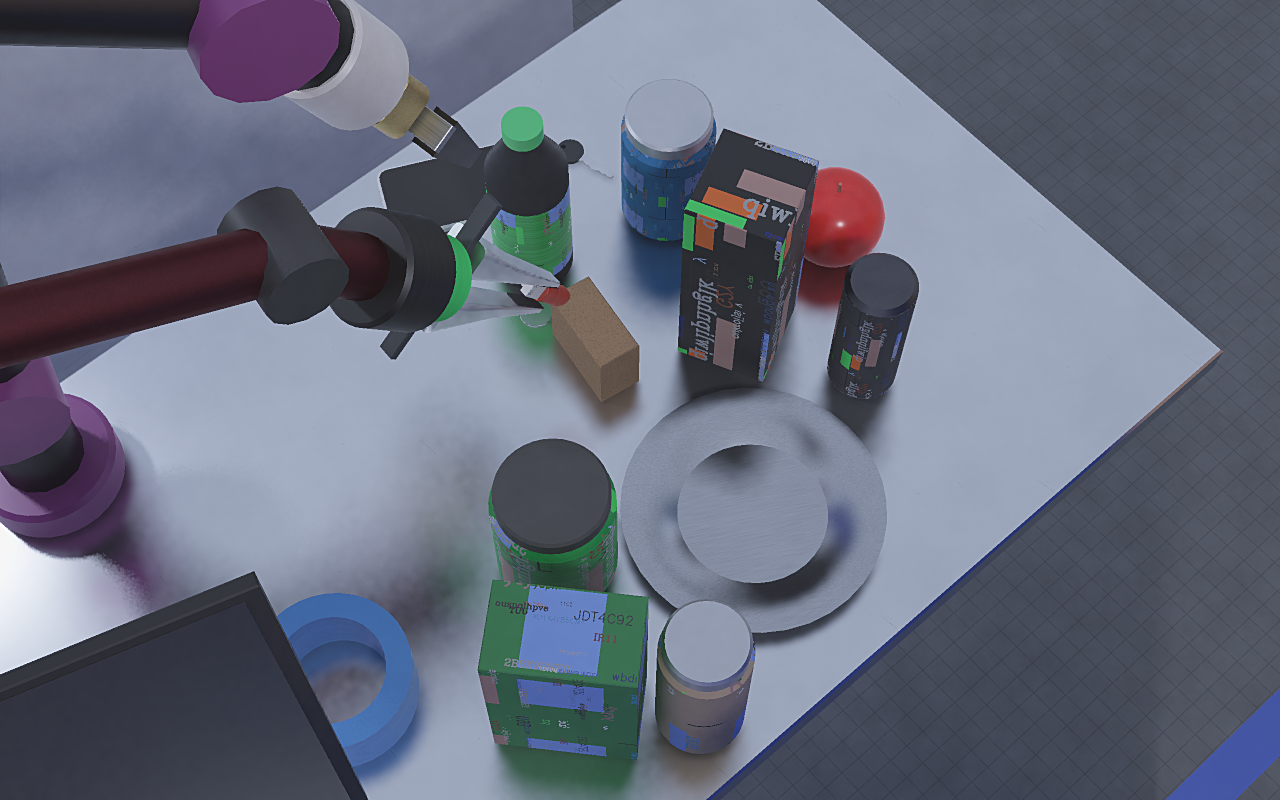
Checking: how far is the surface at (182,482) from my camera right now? 1.35 meters.
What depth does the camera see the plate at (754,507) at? 1.34 meters.
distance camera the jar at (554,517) 1.20 meters.
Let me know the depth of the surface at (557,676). 1.11 meters.
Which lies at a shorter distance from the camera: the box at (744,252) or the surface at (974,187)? The box at (744,252).
